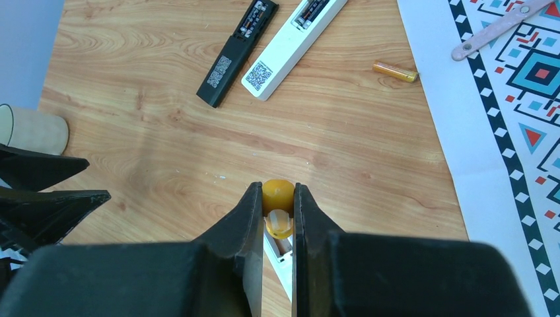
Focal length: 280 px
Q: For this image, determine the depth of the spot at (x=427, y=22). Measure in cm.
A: 27 centimeters
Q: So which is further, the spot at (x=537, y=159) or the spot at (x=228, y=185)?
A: The spot at (x=228, y=185)
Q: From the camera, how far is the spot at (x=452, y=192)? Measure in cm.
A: 25 centimeters
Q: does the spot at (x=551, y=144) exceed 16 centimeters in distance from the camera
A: Yes
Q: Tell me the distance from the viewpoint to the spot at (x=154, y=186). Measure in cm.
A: 41 centimeters
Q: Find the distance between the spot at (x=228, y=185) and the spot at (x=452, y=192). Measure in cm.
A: 24 centimeters
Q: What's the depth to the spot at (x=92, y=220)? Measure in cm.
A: 47 centimeters
